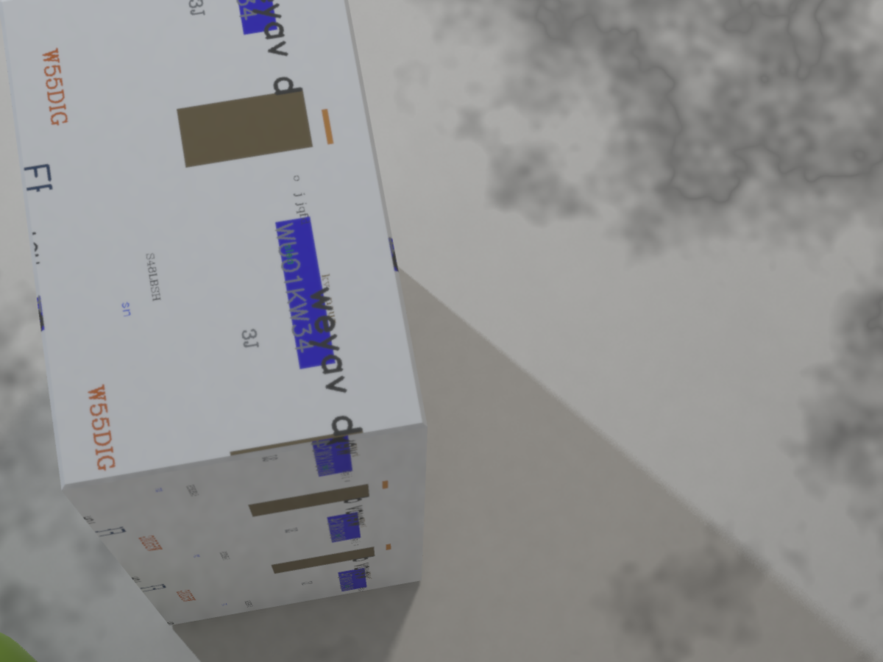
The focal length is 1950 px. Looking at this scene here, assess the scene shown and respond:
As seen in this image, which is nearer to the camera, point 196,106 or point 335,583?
point 196,106

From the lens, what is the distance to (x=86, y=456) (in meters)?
0.340

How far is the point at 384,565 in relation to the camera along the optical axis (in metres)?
0.466

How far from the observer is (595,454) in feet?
1.664

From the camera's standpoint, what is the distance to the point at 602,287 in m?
0.521

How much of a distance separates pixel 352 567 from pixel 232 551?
0.166ft

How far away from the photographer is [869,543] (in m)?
0.502

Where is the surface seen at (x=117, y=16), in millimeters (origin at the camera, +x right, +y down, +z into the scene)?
(-61, -59, 364)

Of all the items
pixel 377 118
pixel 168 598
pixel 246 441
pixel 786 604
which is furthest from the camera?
pixel 377 118

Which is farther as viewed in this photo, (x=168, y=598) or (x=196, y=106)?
(x=168, y=598)

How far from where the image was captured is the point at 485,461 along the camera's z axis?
1.661 ft

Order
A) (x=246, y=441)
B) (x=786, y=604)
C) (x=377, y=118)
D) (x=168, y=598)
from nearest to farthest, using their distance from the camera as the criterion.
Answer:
(x=246, y=441)
(x=168, y=598)
(x=786, y=604)
(x=377, y=118)

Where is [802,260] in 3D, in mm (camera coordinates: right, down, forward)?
(97, -19, 524)

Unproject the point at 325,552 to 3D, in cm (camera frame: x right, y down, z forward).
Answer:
(-2.6, 5.0, 43.7)

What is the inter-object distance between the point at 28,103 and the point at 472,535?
190 millimetres

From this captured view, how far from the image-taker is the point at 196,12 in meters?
0.365

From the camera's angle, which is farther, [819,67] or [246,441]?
[819,67]

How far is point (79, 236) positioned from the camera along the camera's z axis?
35.2 cm

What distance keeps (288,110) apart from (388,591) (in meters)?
0.174

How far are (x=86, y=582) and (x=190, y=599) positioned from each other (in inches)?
1.79

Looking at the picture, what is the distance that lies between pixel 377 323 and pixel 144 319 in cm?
4.1

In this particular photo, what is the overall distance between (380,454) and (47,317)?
65 millimetres

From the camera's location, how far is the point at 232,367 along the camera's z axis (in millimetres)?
345
